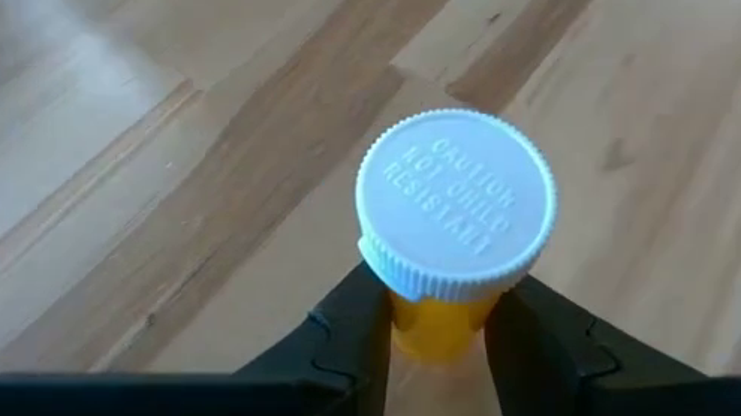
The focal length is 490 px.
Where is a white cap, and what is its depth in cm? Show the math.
Pixel: (455, 207)
Opposite edges: (355, 205), (556, 205)
Span in pixels = 556 - 355 = 201 px
Actual span ≈ 2.7 cm
Depth = focal length * actual span / span in pixels = 490 * 2.7 / 201 = 6.6 cm
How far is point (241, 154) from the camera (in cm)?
16.1
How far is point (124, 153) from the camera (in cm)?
16.3
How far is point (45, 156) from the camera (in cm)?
16.3
